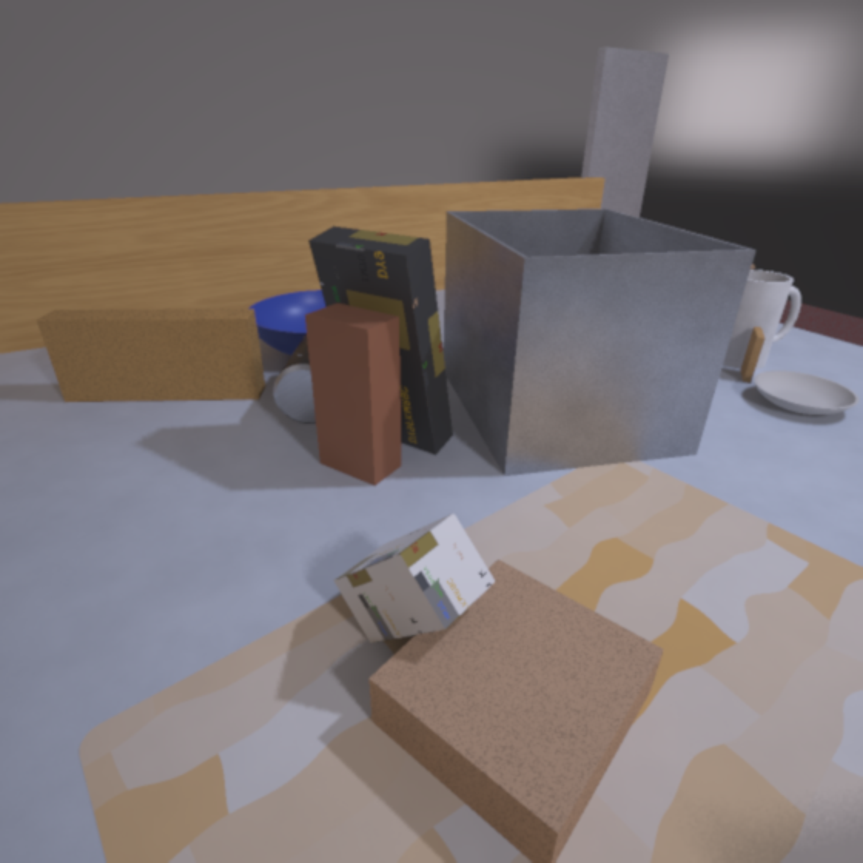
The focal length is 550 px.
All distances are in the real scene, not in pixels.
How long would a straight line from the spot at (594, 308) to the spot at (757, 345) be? About 34.1 centimetres.
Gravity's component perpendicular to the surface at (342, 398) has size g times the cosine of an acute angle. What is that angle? About 90 deg.
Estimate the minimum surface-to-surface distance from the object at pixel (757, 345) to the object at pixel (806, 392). About 1.1 centimetres.
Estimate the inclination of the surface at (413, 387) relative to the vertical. About 13 deg.
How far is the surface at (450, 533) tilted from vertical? About 44 deg.
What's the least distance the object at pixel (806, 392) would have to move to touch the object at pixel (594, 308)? About 13.2 centimetres.
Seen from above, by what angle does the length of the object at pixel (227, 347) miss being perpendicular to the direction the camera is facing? About 3 deg.
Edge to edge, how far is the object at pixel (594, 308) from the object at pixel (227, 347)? About 21.6 centimetres.
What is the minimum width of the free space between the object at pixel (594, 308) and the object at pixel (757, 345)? About 16.1 centimetres.
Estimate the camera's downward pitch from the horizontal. About 29 deg.
